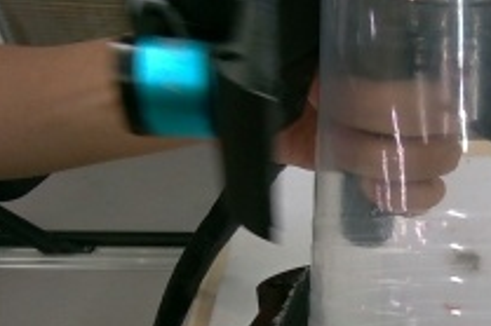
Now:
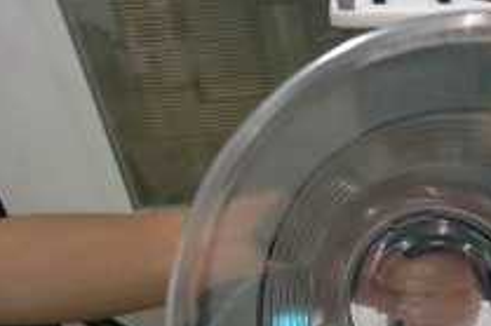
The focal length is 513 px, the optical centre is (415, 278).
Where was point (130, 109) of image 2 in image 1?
out of view
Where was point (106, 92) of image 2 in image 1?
out of view
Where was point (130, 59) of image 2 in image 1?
out of view
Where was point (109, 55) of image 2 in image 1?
out of view
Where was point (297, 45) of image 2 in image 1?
out of view
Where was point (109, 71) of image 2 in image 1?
out of view
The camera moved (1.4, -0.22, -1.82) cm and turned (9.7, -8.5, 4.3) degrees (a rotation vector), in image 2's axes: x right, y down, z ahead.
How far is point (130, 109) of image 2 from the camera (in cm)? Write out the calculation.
Match in image 1: out of view, so can't triangulate
Estimated depth ≈ 198.0 cm
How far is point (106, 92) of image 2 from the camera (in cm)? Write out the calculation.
Match in image 1: out of view, so can't triangulate
Estimated depth ≈ 195.5 cm
